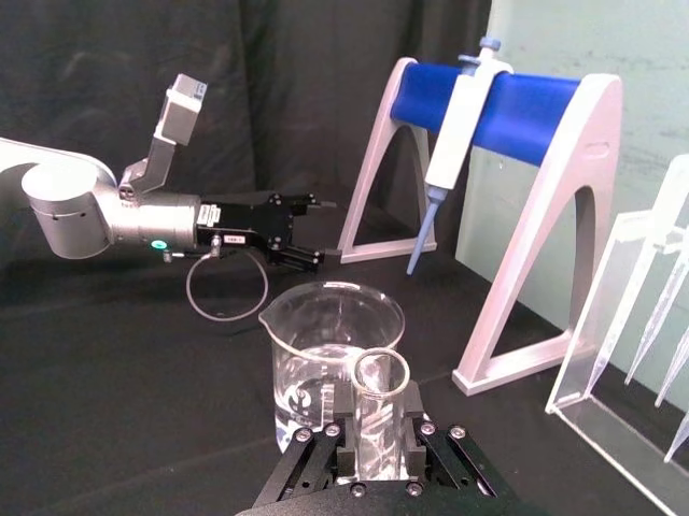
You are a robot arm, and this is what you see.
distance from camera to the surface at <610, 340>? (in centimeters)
33.5 cm

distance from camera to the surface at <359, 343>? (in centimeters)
33.4 cm

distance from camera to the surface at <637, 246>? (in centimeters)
29.6 cm

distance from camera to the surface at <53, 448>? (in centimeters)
31.9 cm

